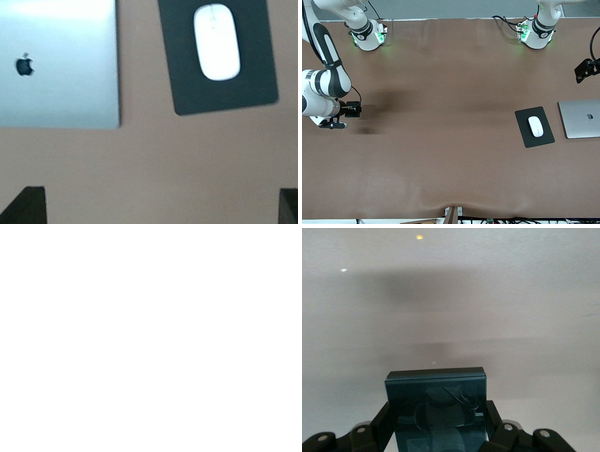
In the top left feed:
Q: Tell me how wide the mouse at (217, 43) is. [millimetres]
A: 62 mm.
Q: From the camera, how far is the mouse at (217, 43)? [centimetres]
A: 58.4 cm.
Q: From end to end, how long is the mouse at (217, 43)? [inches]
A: 4.5 in.
